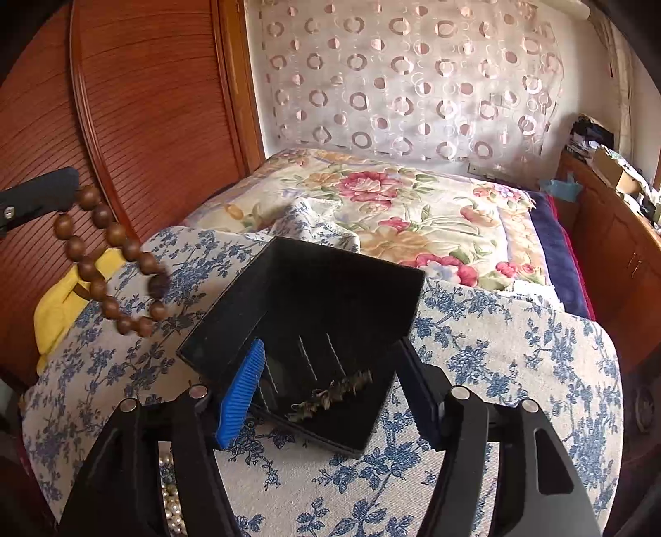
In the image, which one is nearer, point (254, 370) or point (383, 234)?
point (254, 370)

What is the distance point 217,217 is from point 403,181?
0.77 metres

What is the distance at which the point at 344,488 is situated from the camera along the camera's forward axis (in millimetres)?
121

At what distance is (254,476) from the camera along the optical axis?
12.8 centimetres

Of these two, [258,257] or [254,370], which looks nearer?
[254,370]

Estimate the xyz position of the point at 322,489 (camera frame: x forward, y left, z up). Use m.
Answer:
(0.121, 0.005, -0.134)

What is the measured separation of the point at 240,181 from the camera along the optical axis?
1073mm

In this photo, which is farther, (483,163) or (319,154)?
(483,163)

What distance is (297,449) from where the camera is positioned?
5.61 inches

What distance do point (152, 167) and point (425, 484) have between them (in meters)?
1.08

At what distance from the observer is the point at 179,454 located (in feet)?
0.15

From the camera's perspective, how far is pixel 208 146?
0.93 metres

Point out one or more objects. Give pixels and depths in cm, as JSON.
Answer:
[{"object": "flowered cloth", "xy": [508, 355], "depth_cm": 17.0}, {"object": "black box", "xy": [331, 302], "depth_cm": 21.2}]

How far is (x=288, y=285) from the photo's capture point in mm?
223

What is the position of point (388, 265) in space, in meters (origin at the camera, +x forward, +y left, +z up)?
(0.176, -0.042, 0.009)

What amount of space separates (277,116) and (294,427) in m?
2.27

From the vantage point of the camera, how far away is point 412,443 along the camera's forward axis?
13.8 cm

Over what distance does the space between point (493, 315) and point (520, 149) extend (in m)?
1.88
